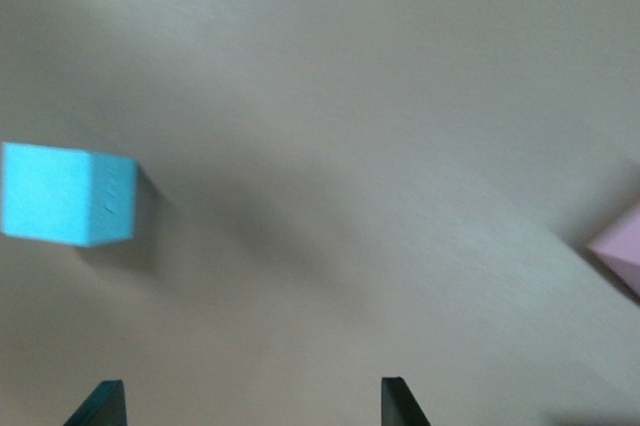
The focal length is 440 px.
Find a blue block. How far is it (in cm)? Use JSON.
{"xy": [63, 196], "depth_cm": 26.6}
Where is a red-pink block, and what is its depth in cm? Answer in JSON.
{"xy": [615, 246], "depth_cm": 27.4}
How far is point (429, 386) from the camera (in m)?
0.300
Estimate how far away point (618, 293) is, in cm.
27.7
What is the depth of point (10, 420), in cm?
35.7
